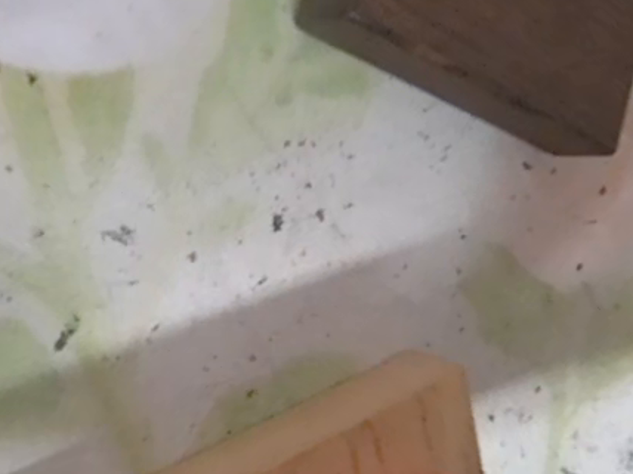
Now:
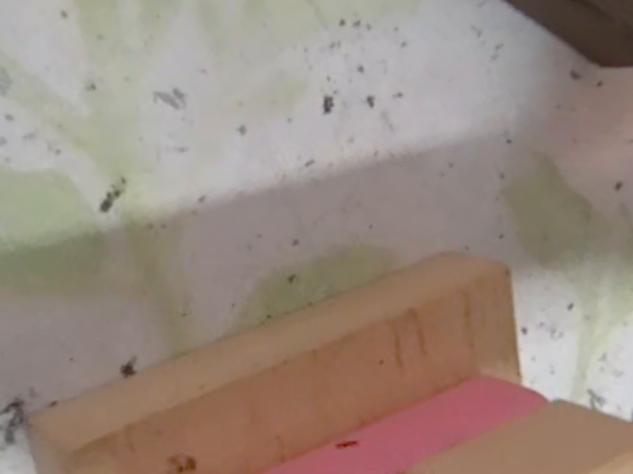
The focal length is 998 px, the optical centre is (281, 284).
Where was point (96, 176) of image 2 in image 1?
[49, 317]
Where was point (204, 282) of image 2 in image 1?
[163, 406]
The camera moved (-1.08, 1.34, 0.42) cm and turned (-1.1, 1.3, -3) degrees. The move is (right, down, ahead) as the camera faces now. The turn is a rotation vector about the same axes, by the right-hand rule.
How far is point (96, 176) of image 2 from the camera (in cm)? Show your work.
Match in image 1: (49, 317)
Lens distortion: small, but non-square pixels can throw off triangulation
Depth ≈ 13.3 cm
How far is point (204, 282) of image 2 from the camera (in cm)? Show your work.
Match in image 1: (163, 406)
Lens distortion: small, but non-square pixels can throw off triangulation
Depth ≈ 14.4 cm
